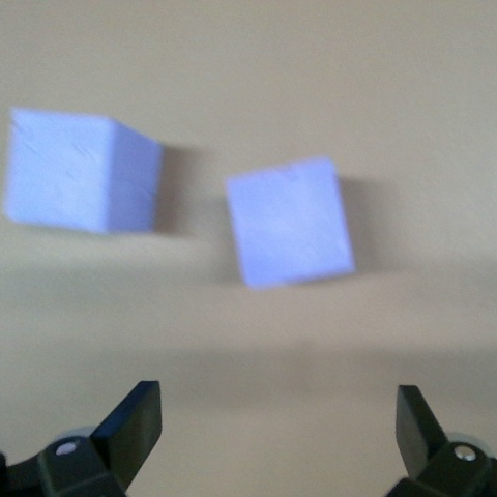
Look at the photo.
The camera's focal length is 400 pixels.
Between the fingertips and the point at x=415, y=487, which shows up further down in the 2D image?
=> The point at x=415, y=487.
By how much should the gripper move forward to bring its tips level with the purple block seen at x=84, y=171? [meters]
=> 0.064 metres.
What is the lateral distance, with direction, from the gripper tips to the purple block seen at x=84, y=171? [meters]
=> 0.111 metres to the left.
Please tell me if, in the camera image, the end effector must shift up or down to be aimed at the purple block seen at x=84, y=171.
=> Up.
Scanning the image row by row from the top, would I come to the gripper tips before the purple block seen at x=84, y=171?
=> No.
